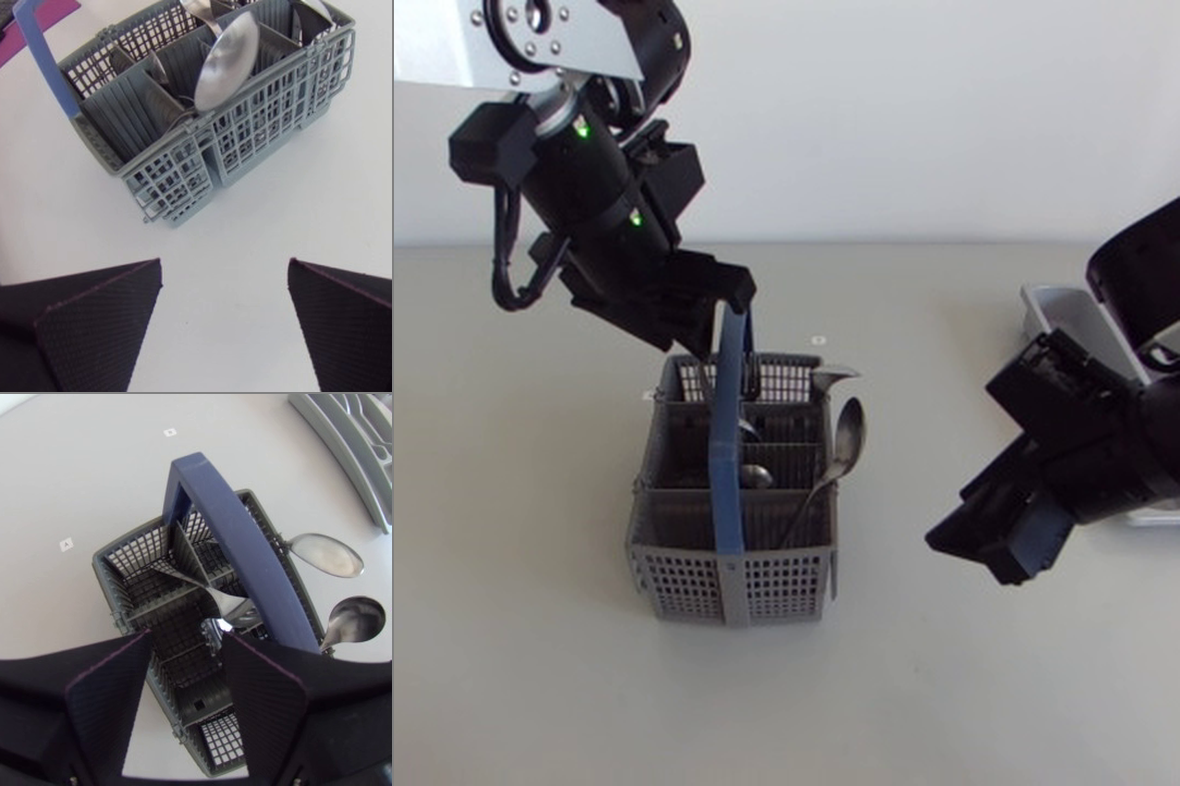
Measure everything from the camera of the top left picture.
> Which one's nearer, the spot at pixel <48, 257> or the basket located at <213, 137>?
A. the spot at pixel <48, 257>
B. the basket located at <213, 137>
B.
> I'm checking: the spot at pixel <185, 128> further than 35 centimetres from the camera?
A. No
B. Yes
A.
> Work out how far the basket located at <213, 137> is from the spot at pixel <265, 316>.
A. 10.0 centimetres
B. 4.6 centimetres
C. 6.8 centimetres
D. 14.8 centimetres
D.
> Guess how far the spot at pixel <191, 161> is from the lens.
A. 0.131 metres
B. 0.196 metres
B.
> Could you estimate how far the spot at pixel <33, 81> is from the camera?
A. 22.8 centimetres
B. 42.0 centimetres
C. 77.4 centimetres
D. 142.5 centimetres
B.
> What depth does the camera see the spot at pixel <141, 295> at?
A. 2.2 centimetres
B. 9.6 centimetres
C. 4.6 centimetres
B.
